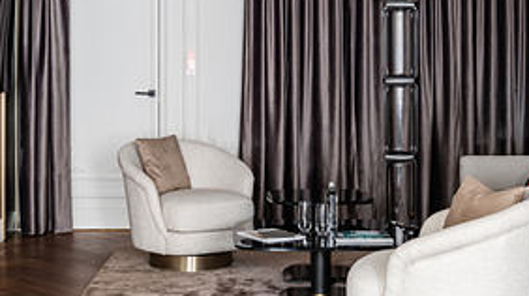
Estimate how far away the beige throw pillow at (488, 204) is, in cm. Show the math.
Edges: (446, 214), (525, 190)
Physical size ≈ 32.3 cm
Size in pixels = √((525 − 446)² + (214 − 190)²) = 83 px
Focal length ≈ 920 px
Distance from the camera = focal length × physical size ÷ size in pixels = 920 × 32.3 ÷ 83 = 358.0 cm
